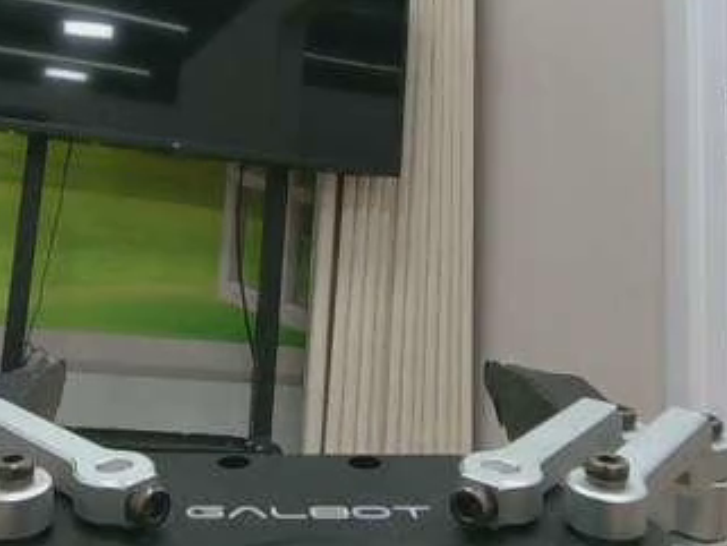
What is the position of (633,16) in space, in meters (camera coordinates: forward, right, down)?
(1.606, 0.473, -0.455)

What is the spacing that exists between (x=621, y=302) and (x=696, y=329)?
19.4cm

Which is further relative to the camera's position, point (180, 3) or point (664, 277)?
point (180, 3)

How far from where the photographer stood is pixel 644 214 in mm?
1565

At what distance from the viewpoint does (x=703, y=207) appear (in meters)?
1.442

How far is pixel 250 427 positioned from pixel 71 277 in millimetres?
495

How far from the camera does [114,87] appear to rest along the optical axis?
1645 millimetres

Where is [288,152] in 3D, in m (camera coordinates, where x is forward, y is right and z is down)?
(1.779, -0.152, -0.243)

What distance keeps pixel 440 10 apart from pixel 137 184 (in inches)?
31.30

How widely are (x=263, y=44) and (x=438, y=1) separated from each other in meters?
0.476

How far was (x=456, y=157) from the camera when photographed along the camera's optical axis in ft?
6.595

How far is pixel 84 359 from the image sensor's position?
1.853 meters

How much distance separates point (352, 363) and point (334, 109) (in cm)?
53.5

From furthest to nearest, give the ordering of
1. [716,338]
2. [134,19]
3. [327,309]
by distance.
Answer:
1. [327,309]
2. [134,19]
3. [716,338]

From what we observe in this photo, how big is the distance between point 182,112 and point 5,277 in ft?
1.731

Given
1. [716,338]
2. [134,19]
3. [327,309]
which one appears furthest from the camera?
[327,309]

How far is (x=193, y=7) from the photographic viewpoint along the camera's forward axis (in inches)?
67.13

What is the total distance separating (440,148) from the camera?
1999 mm

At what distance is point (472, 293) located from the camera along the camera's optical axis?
2.011 meters

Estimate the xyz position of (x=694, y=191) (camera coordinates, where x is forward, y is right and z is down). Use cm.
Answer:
(144.7, 50.6, -13.0)

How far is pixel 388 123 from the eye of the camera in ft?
6.102

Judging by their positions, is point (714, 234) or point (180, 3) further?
point (180, 3)

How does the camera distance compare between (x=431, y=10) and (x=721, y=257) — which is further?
(x=431, y=10)
